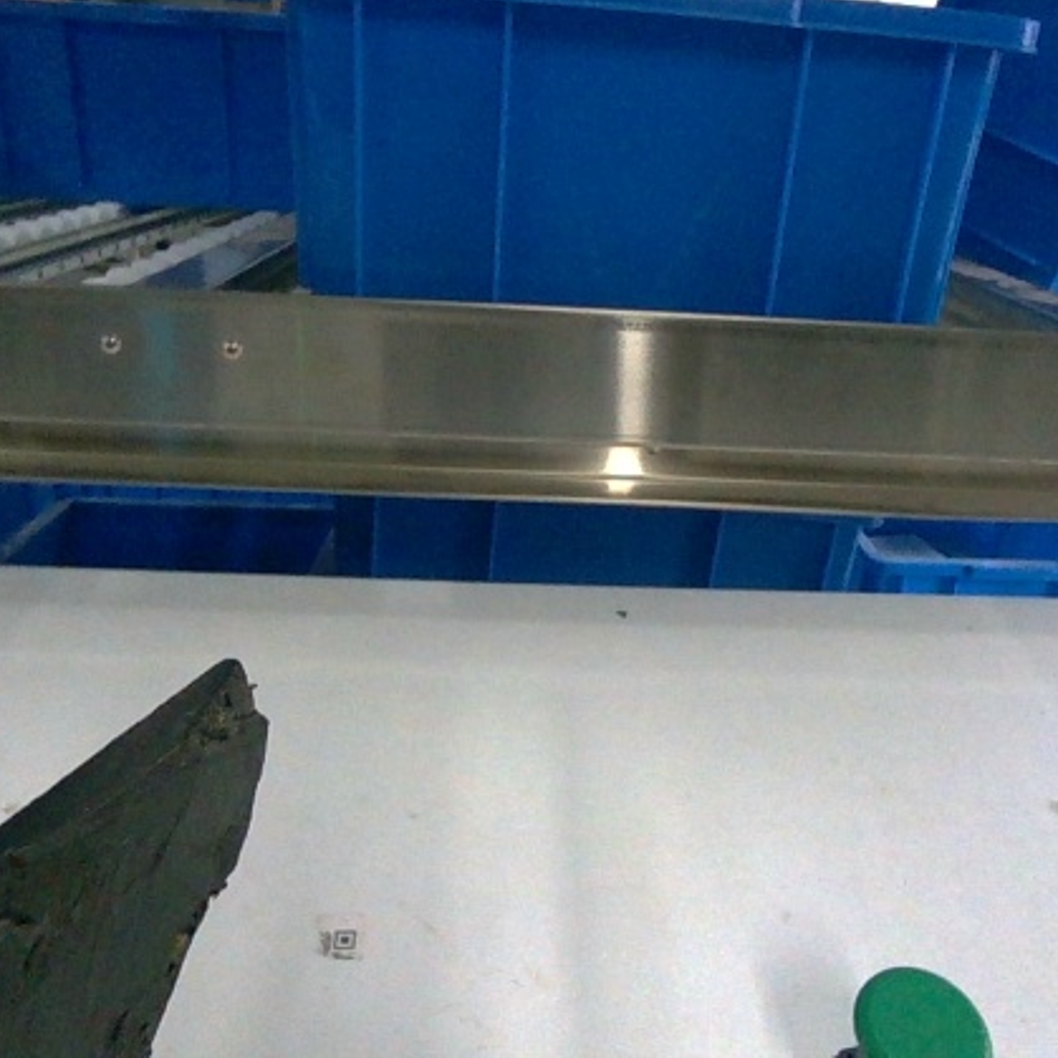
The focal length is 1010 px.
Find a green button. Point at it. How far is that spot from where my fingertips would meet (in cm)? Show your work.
Where the fingertips would meet: pixel (674, 692), depth ≈ 10.1 cm
Green button: pixel (922, 1016), depth ≈ 29.8 cm
Ahead = object depth - fingertip depth = 29.8 - 10.1 = 19.7 cm
Right of the fingertips ≈ 9.2 cm
Down from the fingertips ≈ 14.3 cm
Distance = sqrt(ahead^2 + right^2 + down^2) = sqrt(19.7^2 + 9.2^2 + 14.3^2) = 26.0 cm
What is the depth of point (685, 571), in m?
0.88
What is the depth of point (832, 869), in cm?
42.3
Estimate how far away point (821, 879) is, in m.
0.42
